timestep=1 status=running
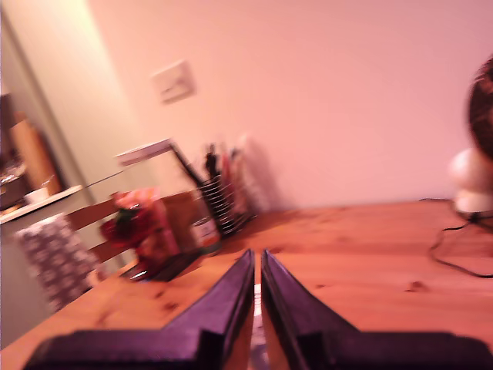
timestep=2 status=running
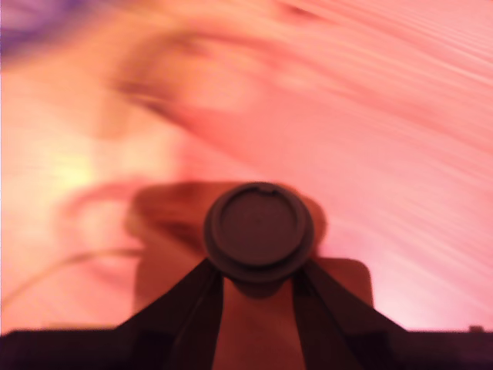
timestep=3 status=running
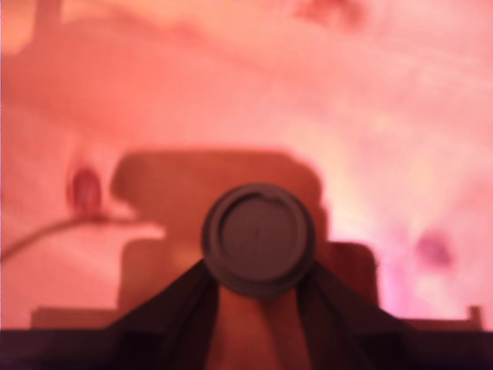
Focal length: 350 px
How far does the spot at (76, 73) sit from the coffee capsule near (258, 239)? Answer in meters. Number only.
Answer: 0.133
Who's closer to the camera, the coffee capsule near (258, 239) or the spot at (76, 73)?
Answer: coffee capsule near (258, 239)
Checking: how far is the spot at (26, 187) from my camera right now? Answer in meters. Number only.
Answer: 0.164
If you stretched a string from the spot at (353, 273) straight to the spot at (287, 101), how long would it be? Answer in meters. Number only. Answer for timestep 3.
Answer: 0.080
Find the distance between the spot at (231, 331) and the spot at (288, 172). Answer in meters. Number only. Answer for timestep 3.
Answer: 0.070
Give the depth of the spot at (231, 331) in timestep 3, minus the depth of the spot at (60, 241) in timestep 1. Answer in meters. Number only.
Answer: -0.934
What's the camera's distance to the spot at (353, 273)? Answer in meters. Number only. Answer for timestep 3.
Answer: 0.142
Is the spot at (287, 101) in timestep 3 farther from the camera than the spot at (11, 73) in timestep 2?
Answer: nope
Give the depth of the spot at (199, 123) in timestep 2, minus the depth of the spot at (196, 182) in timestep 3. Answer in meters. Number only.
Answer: 0.024
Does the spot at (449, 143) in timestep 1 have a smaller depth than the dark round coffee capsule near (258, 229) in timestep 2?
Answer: nope
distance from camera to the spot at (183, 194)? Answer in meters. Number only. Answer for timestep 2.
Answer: 0.169
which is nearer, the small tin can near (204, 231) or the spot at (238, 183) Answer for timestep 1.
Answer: small tin can near (204, 231)
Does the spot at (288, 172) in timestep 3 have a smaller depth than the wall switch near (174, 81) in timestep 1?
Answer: yep
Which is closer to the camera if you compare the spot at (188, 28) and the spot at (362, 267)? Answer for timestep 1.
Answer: spot at (362, 267)
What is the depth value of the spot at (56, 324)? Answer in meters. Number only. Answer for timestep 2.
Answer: 0.158
